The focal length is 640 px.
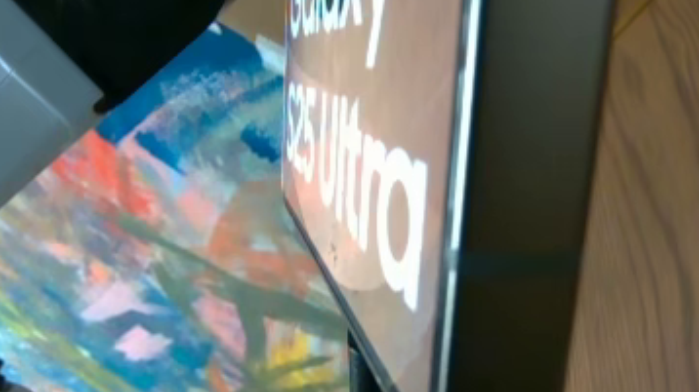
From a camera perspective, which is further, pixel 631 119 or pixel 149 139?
pixel 149 139

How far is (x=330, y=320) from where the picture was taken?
45.12 inches

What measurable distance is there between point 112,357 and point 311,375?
17.68 inches

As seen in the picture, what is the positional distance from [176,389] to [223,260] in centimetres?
49.5

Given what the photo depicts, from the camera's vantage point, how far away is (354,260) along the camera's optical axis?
0.060 metres

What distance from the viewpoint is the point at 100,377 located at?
1443mm

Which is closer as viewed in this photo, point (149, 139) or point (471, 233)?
point (471, 233)

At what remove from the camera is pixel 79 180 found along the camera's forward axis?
1014mm

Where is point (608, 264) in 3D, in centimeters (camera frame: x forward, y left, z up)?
(50.7, -21.0, -5.6)

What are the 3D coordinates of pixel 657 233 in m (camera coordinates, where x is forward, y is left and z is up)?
(0.472, -0.232, -0.028)

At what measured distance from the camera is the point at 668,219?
0.465 m

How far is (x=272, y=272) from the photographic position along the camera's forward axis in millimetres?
1085

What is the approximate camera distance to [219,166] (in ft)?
3.083

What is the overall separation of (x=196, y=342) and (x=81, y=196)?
0.399m

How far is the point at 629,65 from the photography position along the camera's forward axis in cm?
62.7

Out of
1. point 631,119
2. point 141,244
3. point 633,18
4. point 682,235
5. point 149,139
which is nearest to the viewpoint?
point 682,235

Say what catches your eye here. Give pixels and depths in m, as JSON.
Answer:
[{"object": "phone", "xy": [395, 162], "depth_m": 0.047}]

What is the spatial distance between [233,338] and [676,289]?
95.6 centimetres
